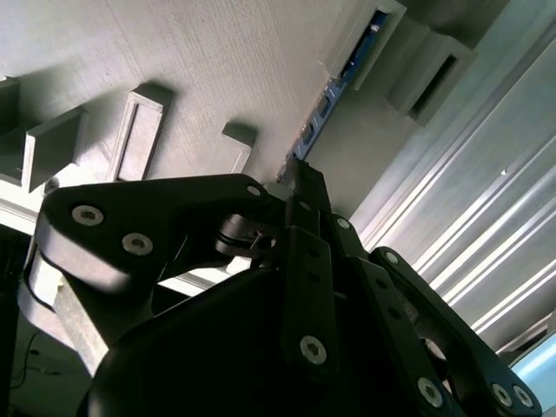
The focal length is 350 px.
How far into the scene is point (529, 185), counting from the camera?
200 mm or so.
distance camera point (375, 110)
It's roughly 176 mm from the lens.
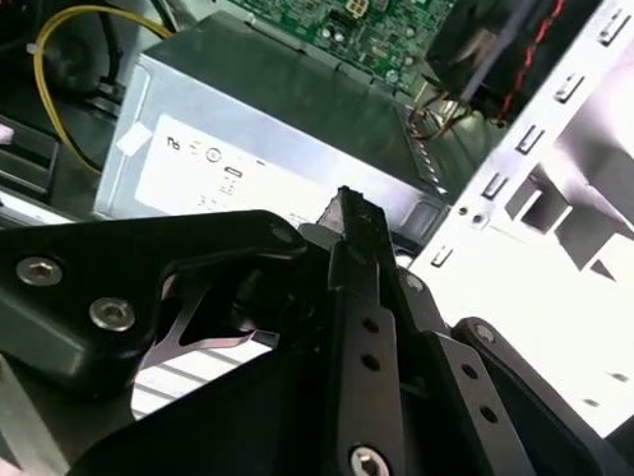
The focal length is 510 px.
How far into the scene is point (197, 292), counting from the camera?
103 mm or so.
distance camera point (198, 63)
It's roughly 218 mm from the lens.
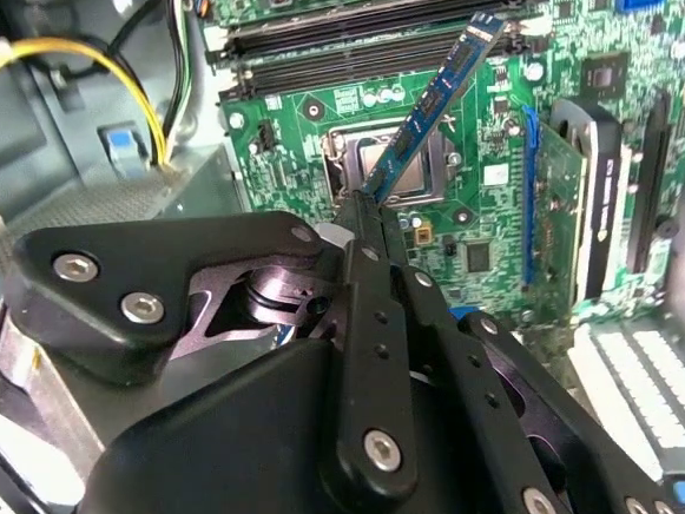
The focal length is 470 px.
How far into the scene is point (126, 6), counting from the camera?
237 mm or so.
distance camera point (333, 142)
It's roughly 257 mm from the lens.
